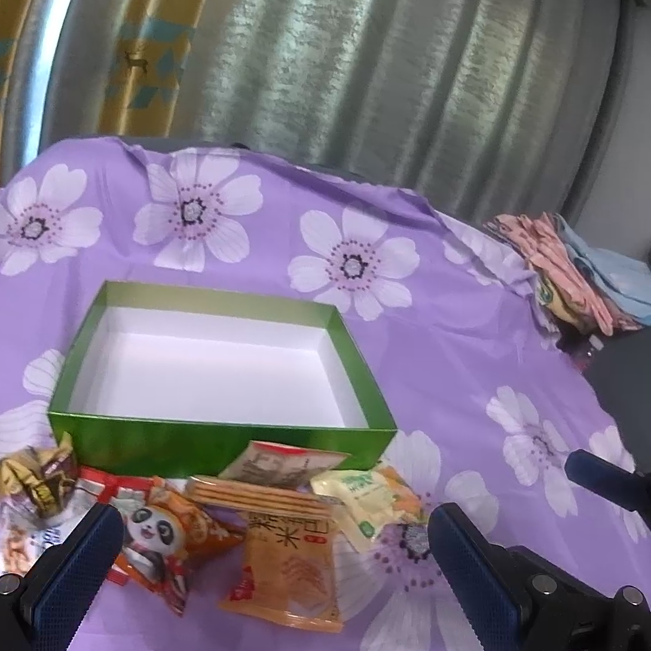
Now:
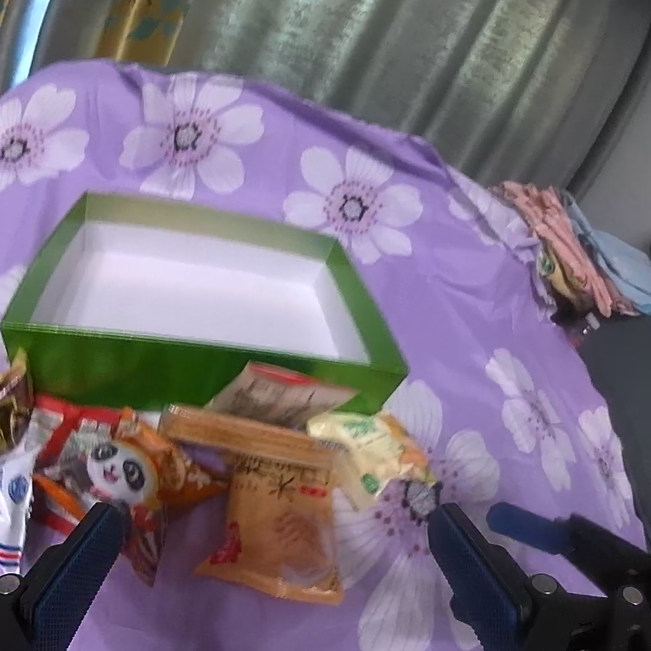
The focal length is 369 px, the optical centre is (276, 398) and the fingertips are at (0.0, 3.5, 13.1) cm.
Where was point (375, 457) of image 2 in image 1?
[371, 506]
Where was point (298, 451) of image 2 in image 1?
[300, 507]
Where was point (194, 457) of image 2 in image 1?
[214, 515]
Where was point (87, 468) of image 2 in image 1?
[128, 528]
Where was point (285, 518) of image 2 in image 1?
[290, 562]
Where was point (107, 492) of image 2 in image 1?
[144, 546]
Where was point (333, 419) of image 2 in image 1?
[333, 476]
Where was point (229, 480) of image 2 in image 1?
[244, 533]
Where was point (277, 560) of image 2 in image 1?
[284, 596]
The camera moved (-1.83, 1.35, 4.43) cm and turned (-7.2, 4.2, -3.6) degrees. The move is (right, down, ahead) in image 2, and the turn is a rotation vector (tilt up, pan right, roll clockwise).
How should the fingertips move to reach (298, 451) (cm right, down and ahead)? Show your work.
In image 1: (300, 507)
Lens distortion: small
Corrected for the turn = (300, 507) rotated by (7.2, -4.2, 3.6) degrees = (267, 458)
Parallax in x = 267 - 298 = -31 px
Pixels from centre = 267 - 276 = -9 px
Depth = (focal length × move right - pixels from centre × move ahead) / parallax = (369 × (-1.83) - (-9) × 4.43) / (-31) = (-675.27 - (-39.87)) / (-31) = -635.4 / (-31) = 20.5 cm
Right of the camera = (x - centre x) × depth / focal length = (298 - 276) × 20.5 / 369 = 1.2 cm
Down from the camera = (y - centre y) × depth / focal length = (451 - 398) × 20.5 / 369 = 2.9 cm
Offset = (right, down, depth) - fingertips = (1.2, 2.9, 20.5) - (0.0, 3.5, 13.1) = (1.2, -0.6, 7.4) cm
Between the fingers? no
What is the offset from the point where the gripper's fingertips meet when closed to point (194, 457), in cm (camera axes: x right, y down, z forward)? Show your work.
In image 1: (214, 515)
Lens distortion: too large to triangulate
Estimated depth ≈ 20.7 cm
Right of the camera = (x - centre x) × depth / focal length = (194 - 276) × 20.7 / 369 = -4.6 cm
Down from the camera = (y - centre y) × depth / focal length = (457 - 398) × 20.7 / 369 = 3.3 cm
Offset = (right, down, depth) - fingertips = (-4.6, 3.3, 20.7) - (0.0, 3.5, 13.1) = (-4.6, -0.2, 7.6) cm
Between the fingers? no
